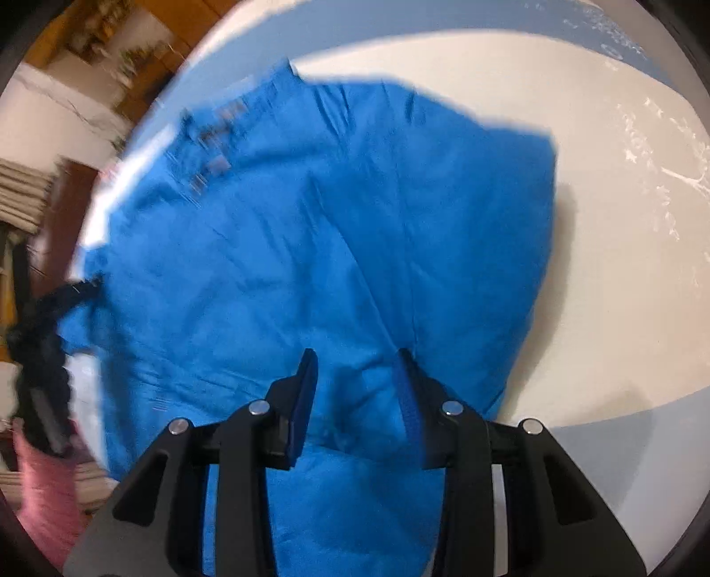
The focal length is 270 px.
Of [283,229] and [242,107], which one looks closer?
[283,229]

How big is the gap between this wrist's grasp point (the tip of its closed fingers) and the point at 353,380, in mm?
10

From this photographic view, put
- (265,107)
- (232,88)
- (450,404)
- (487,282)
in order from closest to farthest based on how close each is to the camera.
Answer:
(450,404)
(487,282)
(265,107)
(232,88)

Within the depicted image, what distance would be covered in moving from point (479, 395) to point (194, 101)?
49.9 cm

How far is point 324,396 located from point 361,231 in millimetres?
91

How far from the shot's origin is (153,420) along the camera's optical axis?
180mm

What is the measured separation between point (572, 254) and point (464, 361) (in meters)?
0.089

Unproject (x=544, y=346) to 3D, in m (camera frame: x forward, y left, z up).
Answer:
(0.116, -0.101, -0.029)

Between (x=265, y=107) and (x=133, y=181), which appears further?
(x=133, y=181)

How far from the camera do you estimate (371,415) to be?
12.9 centimetres

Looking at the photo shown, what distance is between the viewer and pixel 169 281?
207 millimetres

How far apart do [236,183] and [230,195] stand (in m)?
0.011

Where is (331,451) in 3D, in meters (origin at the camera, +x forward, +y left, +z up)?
(0.132, 0.013, -0.088)

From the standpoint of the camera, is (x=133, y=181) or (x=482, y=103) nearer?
(x=482, y=103)

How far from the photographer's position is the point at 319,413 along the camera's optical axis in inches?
5.39

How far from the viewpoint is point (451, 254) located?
124mm

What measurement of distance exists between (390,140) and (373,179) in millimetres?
31

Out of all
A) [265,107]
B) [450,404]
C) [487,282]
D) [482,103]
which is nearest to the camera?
[450,404]

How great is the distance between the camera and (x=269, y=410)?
0.074 m

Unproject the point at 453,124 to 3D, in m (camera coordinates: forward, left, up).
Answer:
(0.139, -0.062, 0.105)

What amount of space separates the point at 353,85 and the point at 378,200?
11.7 centimetres

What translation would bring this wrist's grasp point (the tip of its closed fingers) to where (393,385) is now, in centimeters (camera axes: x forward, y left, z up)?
(-0.4, -1.8, -0.9)

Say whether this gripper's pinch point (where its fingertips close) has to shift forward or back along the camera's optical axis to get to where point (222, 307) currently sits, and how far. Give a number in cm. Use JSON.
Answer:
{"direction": "forward", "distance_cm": 4.8}

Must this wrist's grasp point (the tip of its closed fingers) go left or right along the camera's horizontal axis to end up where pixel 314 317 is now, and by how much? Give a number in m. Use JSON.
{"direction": "left", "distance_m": 0.024}

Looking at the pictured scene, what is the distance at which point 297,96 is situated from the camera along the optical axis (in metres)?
0.187

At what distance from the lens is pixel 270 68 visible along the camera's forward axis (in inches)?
9.06

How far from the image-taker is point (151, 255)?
0.227 meters
